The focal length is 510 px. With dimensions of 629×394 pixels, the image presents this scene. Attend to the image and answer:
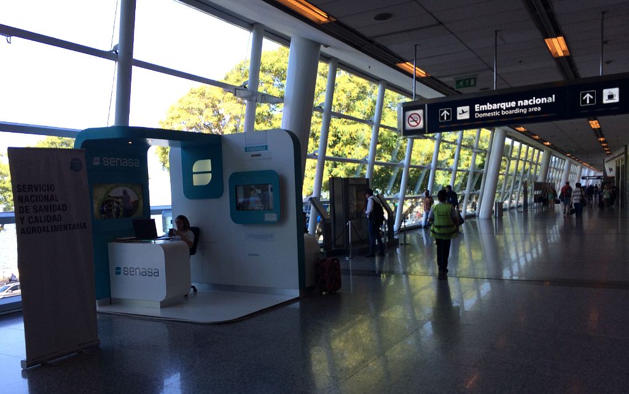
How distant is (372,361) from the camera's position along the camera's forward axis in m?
4.47

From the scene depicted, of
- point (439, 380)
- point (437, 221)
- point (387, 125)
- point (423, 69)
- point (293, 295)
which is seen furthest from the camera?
point (387, 125)

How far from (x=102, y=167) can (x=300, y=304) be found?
349 centimetres

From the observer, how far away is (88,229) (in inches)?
208

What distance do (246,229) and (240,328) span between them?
7.64ft

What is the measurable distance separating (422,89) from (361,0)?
7620mm

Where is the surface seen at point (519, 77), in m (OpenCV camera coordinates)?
(4.71, -2.74, 11.78)

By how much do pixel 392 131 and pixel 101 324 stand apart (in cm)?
1214

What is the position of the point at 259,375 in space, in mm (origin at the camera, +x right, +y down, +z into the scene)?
(-456, 1480, 4262)

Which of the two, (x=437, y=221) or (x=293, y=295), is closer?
(x=293, y=295)

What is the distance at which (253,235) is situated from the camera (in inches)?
311

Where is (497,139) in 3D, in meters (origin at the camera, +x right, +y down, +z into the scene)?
(8.67, -2.74, 24.30)

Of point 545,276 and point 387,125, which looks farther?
point 387,125

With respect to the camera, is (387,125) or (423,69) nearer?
(423,69)

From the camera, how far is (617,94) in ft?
25.4

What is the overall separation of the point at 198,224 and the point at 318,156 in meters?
5.08

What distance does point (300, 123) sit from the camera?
10.6 m

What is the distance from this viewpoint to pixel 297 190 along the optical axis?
7.55 metres

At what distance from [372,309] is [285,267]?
1652mm

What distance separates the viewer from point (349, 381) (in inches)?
159

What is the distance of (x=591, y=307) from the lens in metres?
6.14

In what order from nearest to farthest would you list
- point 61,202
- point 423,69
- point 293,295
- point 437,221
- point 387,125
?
point 61,202, point 293,295, point 437,221, point 423,69, point 387,125

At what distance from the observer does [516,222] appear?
21.2 meters
